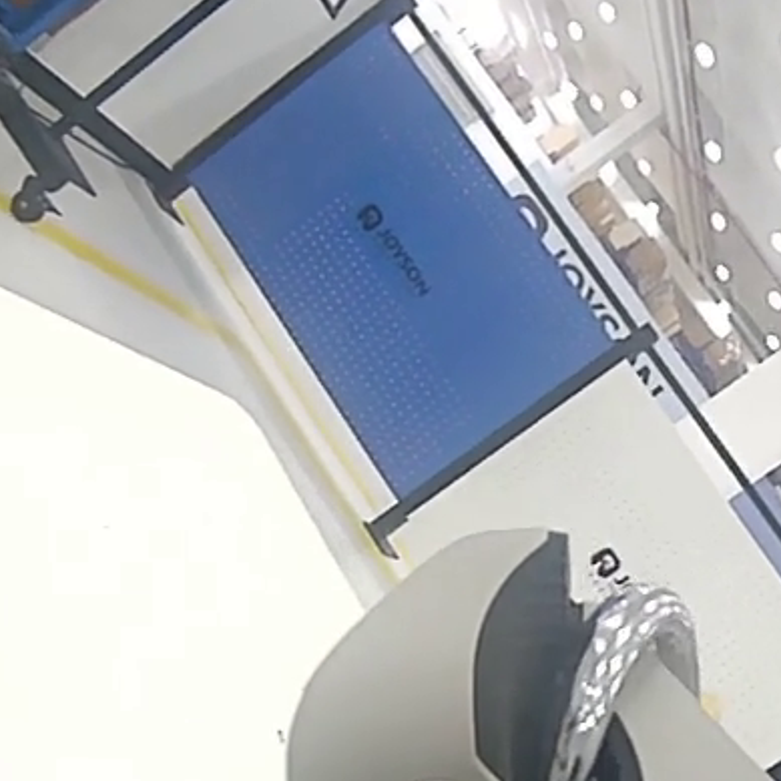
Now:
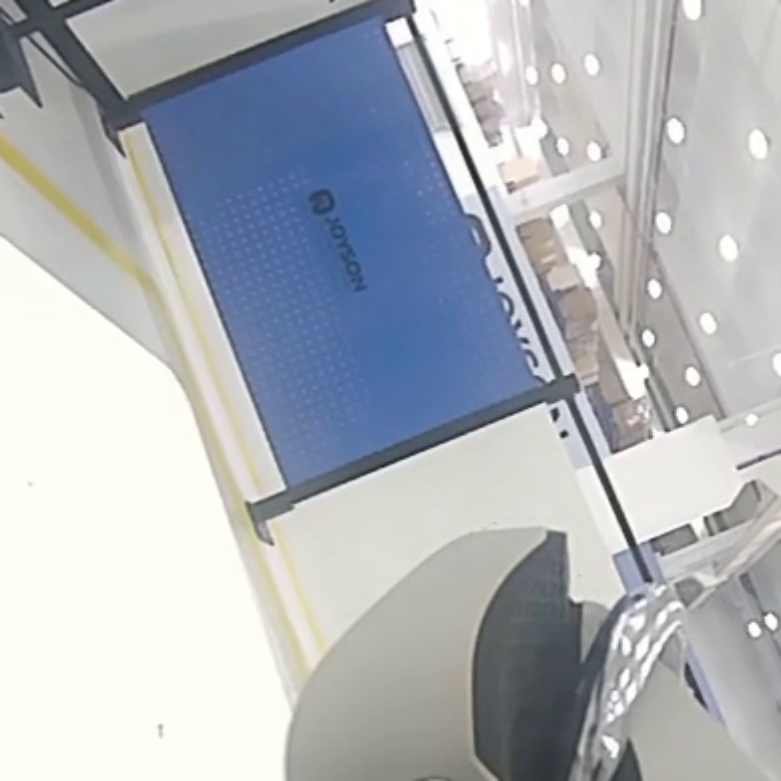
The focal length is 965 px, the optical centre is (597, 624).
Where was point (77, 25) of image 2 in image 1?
[108, 109]
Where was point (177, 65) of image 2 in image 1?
[209, 122]
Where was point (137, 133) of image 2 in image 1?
[188, 198]
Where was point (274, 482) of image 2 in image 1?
[385, 498]
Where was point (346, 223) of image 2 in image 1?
[398, 232]
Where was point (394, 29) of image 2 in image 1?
[401, 29]
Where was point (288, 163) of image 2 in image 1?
[331, 189]
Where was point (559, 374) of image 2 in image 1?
[634, 328]
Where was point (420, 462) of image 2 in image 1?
[518, 447]
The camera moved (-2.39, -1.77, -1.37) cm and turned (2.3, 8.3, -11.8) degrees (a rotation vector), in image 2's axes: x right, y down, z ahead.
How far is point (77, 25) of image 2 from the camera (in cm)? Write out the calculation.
Match in image 1: (108, 109)
Lens distortion: too large to triangulate
Depth by eye ≈ 280.6 cm
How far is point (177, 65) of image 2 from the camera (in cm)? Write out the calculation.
Match in image 1: (209, 122)
Lens distortion: too large to triangulate
Depth by eye ≈ 317.8 cm
